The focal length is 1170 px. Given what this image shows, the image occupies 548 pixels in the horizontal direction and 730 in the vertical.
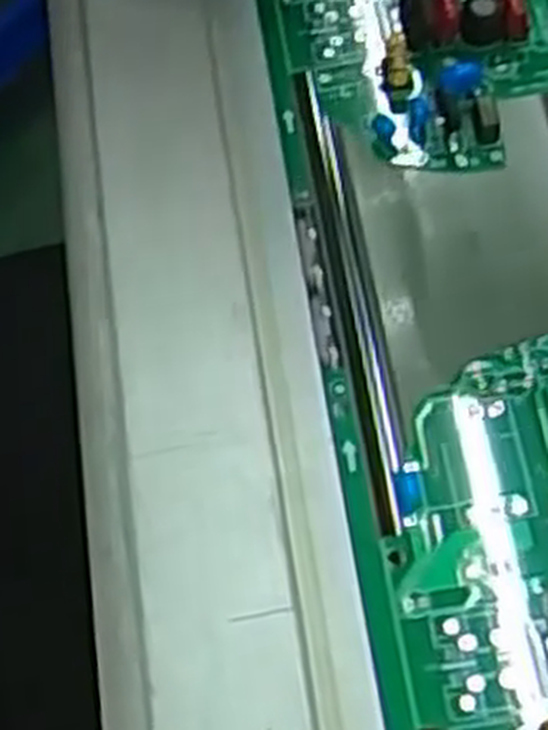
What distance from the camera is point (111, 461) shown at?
228 mm

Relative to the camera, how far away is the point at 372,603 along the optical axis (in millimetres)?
225

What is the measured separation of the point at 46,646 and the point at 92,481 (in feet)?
0.742

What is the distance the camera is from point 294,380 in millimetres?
238

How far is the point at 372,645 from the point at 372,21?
13.7cm

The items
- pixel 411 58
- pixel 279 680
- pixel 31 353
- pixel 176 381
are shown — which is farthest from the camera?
pixel 31 353

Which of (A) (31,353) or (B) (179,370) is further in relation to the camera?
(A) (31,353)

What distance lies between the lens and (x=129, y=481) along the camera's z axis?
22.6 centimetres

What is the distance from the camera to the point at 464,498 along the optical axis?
0.230 metres

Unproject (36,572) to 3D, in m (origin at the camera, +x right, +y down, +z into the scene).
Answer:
(-0.086, 0.074, 0.428)

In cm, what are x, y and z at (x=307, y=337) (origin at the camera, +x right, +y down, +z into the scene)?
(0.7, -0.6, 24.3)

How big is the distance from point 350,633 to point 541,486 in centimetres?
4.6

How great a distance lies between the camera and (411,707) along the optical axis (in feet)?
0.721

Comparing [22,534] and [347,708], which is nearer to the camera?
[347,708]

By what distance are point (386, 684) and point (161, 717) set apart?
41 mm

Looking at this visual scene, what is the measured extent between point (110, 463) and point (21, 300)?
8.07 inches

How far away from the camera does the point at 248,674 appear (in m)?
0.211

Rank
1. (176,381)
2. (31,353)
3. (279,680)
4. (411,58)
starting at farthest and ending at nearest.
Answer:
(31,353), (411,58), (176,381), (279,680)

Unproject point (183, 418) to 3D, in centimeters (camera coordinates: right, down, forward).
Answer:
(-1.8, 1.0, 23.1)

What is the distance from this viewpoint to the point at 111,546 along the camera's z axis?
22.1 cm

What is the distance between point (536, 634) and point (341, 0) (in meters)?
0.146

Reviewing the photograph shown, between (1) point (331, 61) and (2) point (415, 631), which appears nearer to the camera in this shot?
(2) point (415, 631)

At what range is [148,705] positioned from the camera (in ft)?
0.686
